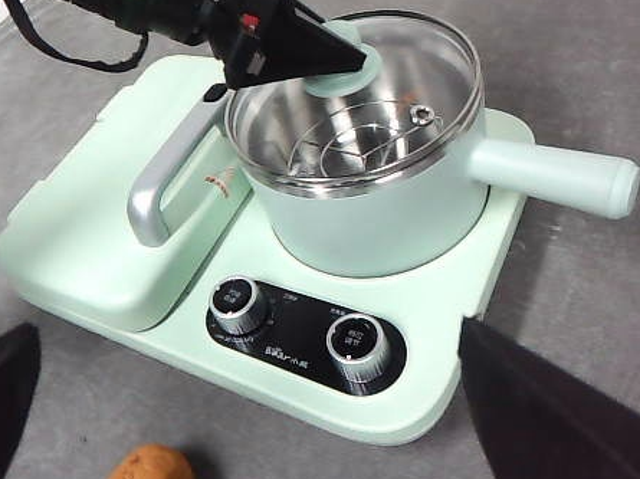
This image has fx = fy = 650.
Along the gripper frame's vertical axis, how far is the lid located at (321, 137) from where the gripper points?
down: 0.044 meters
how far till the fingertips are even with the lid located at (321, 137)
0.278 meters
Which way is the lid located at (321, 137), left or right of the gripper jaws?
right
